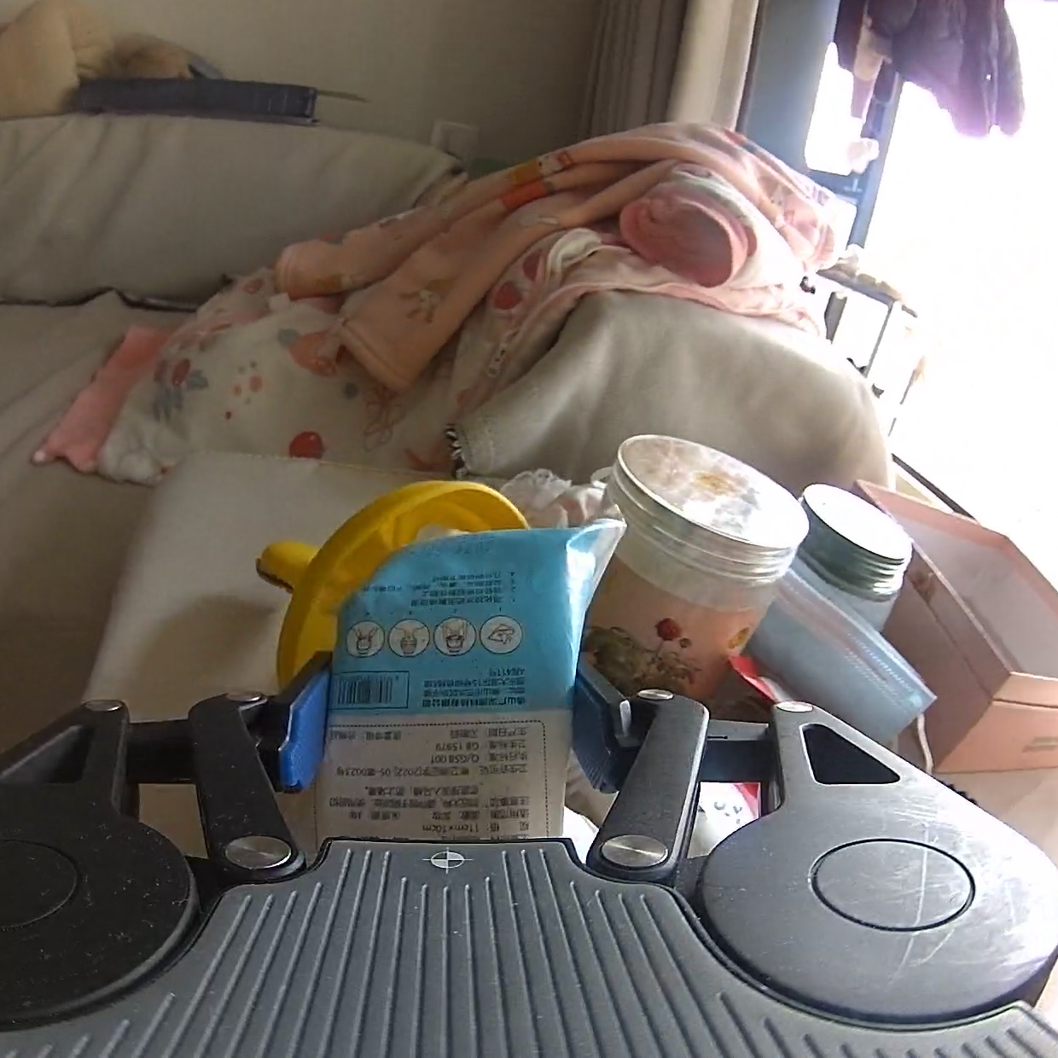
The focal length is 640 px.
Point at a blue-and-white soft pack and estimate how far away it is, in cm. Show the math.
Position in the image: (456, 658)
Opposite edges: (334, 653), (573, 702)
Span in pixels = sqrt((573 - 334)**2 + (702 - 653)**2) = 244 px
Real span ~ 4.7 cm
Depth = focal length * real span / span in pixels = 640 * 4.7 / 244 = 12.3 cm
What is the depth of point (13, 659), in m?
0.337
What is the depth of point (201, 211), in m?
0.764
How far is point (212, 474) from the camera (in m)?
0.337
